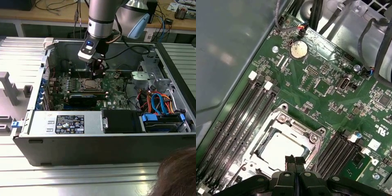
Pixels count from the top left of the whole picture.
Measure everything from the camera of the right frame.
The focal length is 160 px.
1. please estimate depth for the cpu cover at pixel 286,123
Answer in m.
0.196 meters.
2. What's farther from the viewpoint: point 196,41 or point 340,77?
Point 340,77 is further.
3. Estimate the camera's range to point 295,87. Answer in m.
Roughly 0.197 meters from the viewpoint.
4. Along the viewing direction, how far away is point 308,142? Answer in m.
Close to 0.195 meters.
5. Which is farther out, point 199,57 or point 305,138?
Point 305,138 is the more distant one.
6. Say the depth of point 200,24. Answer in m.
It's roughly 0.077 meters from the lens.
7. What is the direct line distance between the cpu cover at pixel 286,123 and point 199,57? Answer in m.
approx 0.126 meters
